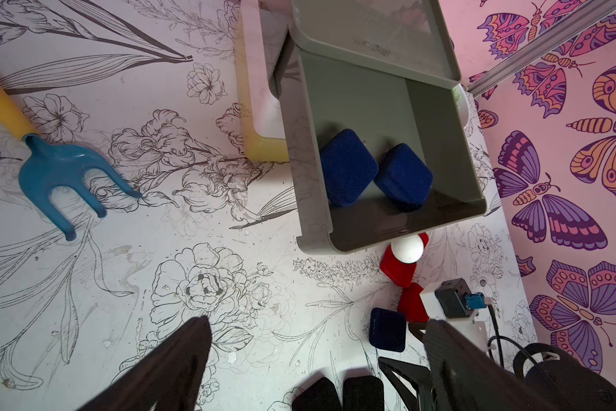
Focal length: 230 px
What's the left-right and up-down distance between where the gripper is pointing and the blue garden fork?
=> Left 11.2 inches, then up 0.3 inches.
How far is the blue garden fork beyond where the jaws currently end, along the gripper axis?
=> 6.9 inches.
